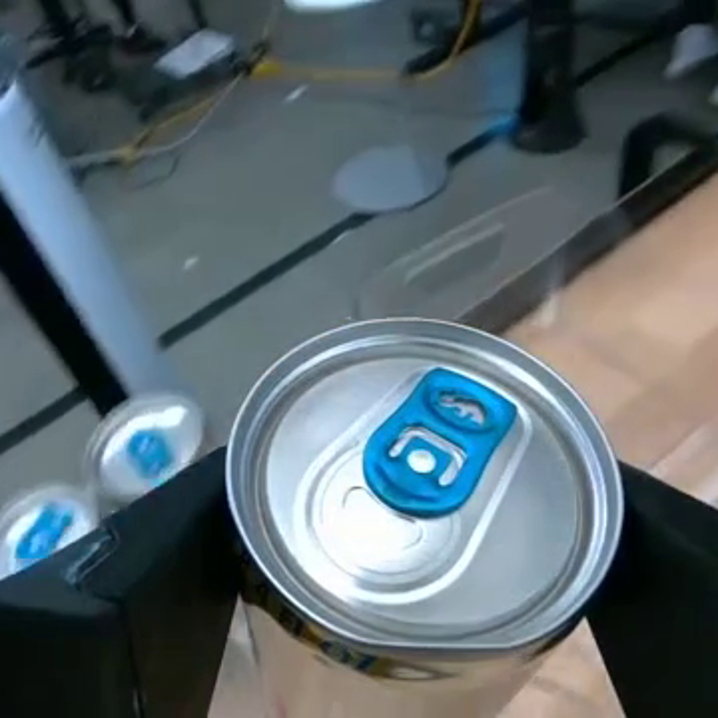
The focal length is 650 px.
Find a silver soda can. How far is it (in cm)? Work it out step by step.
Position in the image: (423, 475)
Edge pixels: (234, 518), (621, 518)
Size in the image = 621 - 234 = 387 px
Physical size ~ 4.9 cm
Distance from the camera = focal length * physical size / size in the image = 650 * 4.9 / 387 = 8.2 cm
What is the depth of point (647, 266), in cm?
48.0
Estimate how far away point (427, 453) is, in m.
0.085
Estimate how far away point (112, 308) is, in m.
1.083
